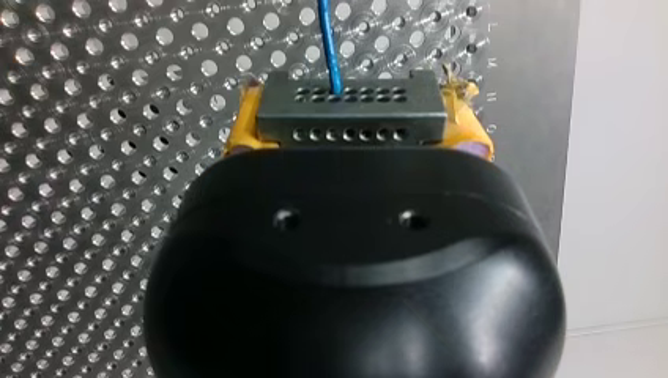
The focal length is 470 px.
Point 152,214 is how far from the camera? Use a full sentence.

From the viewpoint of this photo, point 152,214 is 0.314 metres away.

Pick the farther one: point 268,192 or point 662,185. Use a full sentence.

In terms of distance to the camera, between point 268,192 and point 662,185 the larger belongs to point 662,185.

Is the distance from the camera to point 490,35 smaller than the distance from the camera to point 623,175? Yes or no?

Yes

